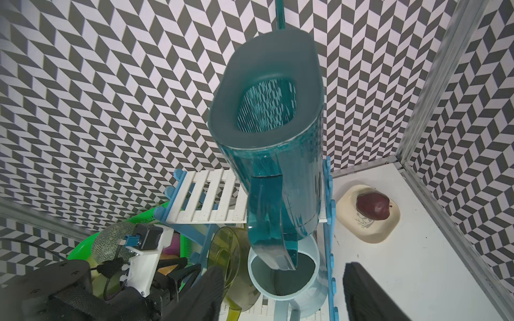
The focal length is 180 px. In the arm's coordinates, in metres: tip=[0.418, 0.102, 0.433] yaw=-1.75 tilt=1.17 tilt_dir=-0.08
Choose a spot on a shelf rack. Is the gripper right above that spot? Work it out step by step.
Shelf rack: at (203, 218)
Going straight down, the gripper lands at: (301, 305)
Error right in the image ≈ -0.139 m
Error up in the image ≈ 0.101 m
Image right, in the arm's axes = (cos(yaw), sin(yaw)) = (cos(-1.75), sin(-1.75)) = (-0.178, -0.984)
Image up, in the arm's axes = (-sin(yaw), cos(yaw)) = (0.984, -0.178)
Move = error right · image right + error up · image up = -0.139 · (-0.178, -0.984) + 0.101 · (0.984, -0.178) = (0.124, 0.119) m
Target = tip + move = (0.418, 0.102) + (0.124, 0.119) = (0.542, 0.221) m
Length of the move = √(0.124² + 0.119²) = 0.172 m
Lined up (within 0.02 m)? 0.172 ≥ 0.02, so no
